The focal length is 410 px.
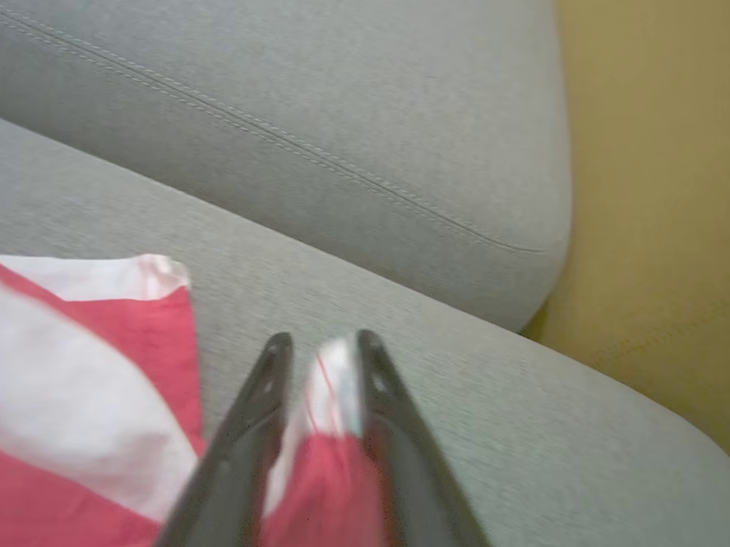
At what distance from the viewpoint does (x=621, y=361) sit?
0.38 metres

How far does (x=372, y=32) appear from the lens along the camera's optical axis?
0.37 m

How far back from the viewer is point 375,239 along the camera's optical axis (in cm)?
31.7

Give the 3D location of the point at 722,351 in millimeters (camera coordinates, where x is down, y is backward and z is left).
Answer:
(61, -331, -275)

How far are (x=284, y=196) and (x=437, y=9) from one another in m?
0.29

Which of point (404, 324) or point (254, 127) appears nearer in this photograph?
point (404, 324)

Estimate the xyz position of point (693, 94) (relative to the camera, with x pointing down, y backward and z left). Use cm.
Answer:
(-16.4, -41.1, -30.1)

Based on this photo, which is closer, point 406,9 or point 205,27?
point 205,27

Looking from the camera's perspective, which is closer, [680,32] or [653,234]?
[653,234]

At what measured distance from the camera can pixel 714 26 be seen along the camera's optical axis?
42.5cm

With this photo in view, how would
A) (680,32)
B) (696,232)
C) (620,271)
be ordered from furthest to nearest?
(680,32), (620,271), (696,232)

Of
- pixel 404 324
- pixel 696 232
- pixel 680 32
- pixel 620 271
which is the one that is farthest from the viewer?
pixel 680 32

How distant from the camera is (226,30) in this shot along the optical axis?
30.8 centimetres

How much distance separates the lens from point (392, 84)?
1.124 feet

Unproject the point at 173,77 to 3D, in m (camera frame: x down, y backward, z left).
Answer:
(-0.139, -0.284, 0.136)

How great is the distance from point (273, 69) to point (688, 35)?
1.410ft

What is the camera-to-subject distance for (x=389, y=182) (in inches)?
12.19

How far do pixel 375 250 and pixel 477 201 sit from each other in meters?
0.09

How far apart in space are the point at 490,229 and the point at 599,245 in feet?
0.53

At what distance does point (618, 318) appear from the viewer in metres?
0.39

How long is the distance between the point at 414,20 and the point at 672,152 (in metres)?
0.27

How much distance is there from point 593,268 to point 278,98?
1.083 feet

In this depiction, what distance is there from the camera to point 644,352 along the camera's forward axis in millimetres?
368
